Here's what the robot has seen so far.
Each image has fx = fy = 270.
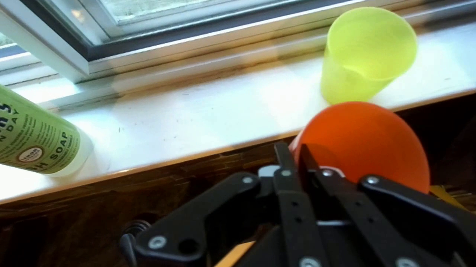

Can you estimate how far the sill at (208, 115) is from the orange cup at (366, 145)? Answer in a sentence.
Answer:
Going straight from the orange cup at (366, 145) to the sill at (208, 115) covers 183 mm.
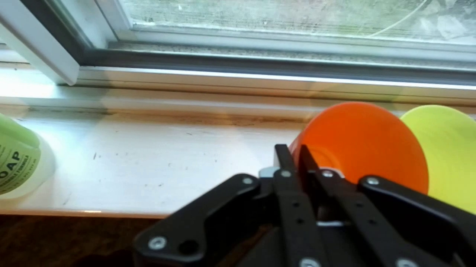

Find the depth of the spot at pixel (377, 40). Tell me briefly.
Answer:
The depth of the spot at pixel (377, 40) is 269 mm.
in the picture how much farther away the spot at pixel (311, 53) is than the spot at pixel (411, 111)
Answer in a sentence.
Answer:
Seen from the camera, the spot at pixel (311, 53) lies further off than the spot at pixel (411, 111) by about 79 mm.
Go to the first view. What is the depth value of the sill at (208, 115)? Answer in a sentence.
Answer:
The camera is separated from the sill at (208, 115) by 321 mm.
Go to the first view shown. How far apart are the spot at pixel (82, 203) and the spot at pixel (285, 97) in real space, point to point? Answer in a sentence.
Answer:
The spot at pixel (82, 203) and the spot at pixel (285, 97) are 505 mm apart.
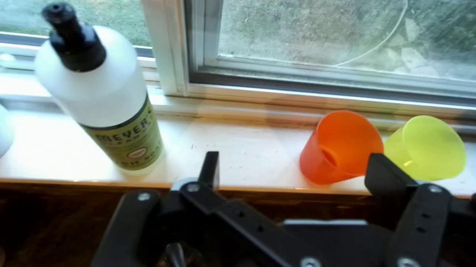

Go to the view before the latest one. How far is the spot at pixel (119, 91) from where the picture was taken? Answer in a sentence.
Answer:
Along the camera's viewing axis, the spot at pixel (119, 91) is 257 mm out.
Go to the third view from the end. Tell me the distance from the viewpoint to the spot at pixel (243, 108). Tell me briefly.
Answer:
The spot at pixel (243, 108) sits 321 mm from the camera.
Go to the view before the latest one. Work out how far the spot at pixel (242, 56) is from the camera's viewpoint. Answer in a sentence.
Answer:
The distance between the lens and the spot at pixel (242, 56) is 247 mm.
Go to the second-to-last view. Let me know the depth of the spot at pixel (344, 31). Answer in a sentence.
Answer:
The distance between the lens and the spot at pixel (344, 31) is 263 mm.
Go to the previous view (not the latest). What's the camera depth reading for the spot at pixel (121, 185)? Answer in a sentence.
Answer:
The camera sees the spot at pixel (121, 185) at a depth of 245 mm.
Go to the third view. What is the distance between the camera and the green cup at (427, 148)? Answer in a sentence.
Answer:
Measured from the camera, the green cup at (427, 148) is 337 mm away.
